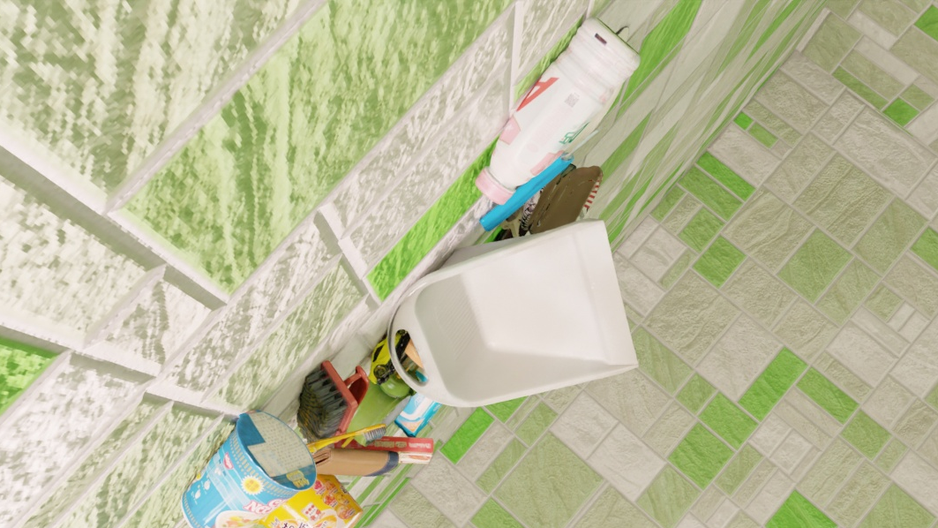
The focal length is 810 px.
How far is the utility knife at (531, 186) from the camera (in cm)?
97.1
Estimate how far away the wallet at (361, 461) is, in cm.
119.2
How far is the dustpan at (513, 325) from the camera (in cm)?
98.0
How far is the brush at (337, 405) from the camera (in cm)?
93.8
